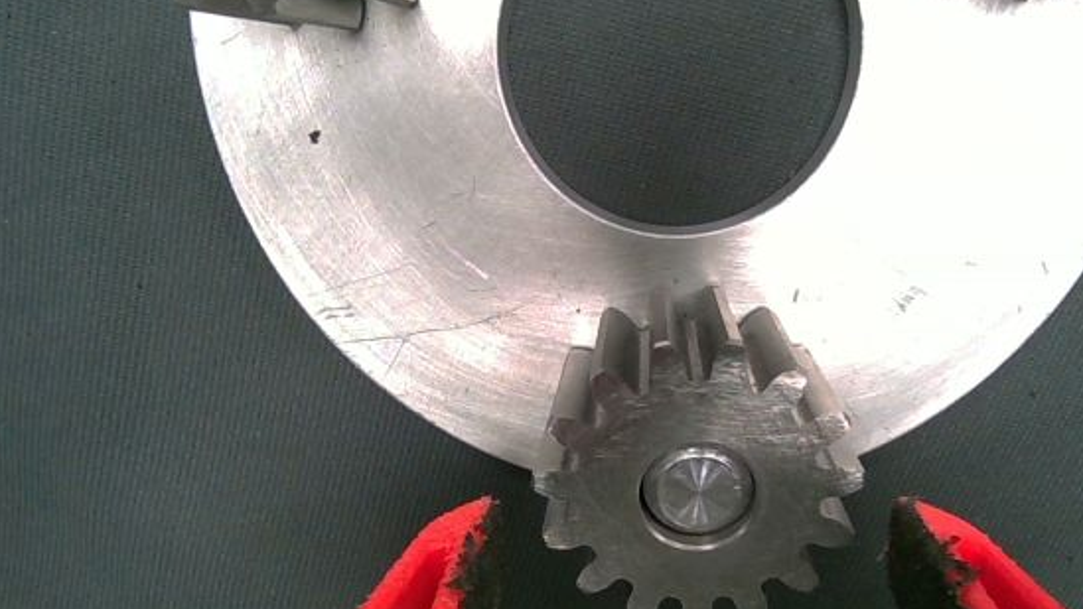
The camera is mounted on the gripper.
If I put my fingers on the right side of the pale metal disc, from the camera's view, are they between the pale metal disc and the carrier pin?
yes

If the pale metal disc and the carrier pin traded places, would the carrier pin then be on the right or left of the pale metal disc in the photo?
left

